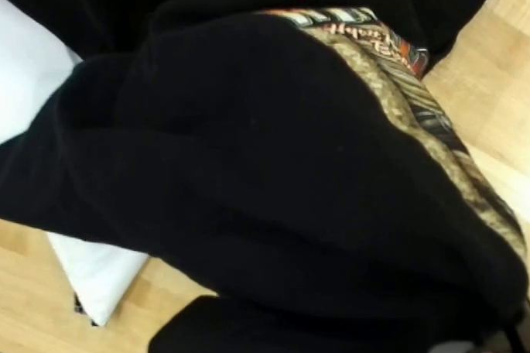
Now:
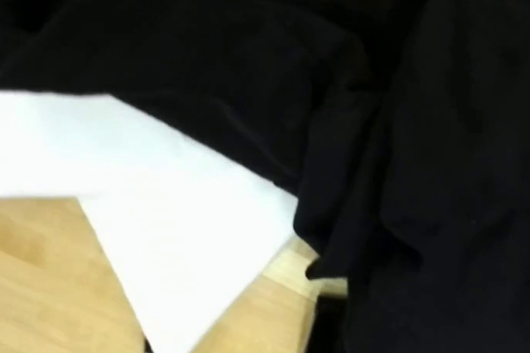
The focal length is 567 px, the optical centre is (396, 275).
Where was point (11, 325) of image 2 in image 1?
[2, 314]
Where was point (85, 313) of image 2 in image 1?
[65, 297]
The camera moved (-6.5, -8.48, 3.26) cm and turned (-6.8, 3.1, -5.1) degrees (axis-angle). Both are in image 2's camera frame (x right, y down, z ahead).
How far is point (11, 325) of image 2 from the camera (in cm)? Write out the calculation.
Same point in image 1: (2, 314)
Lens distortion: small
With the camera's turn undone = (2, 314) rotated by (6.8, -3.1, 5.1) degrees = (-45, 209)
Disparity in y = 209 - 325 = -116 px
Pixels from centre = 209 - 275 = -66 px
Depth = (focal length * move down - pixels from centre * move ahead) / disparity = (567 * (-8.48) - (-66) * 3.26) / (-116) = (-4808.16 - (-215.16)) / (-116) = -4593 / (-116) = 39.6 cm
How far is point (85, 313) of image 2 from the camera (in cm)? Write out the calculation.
Same point in image 1: (65, 297)
Lens distortion: small
With the camera's turn undone = (65, 297) rotated by (6.8, -3.1, 5.1) degrees = (23, 197)
Disparity in y = 197 - 313 = -116 px
Pixels from centre = 197 - 275 = -78 px
Depth = (focal length * move down - pixels from centre * move ahead) / disparity = (567 * (-8.48) - (-78) * 3.26) / (-116) = (-4808.16 - (-254.28)) / (-116) = -4553.88 / (-116) = 39.3 cm
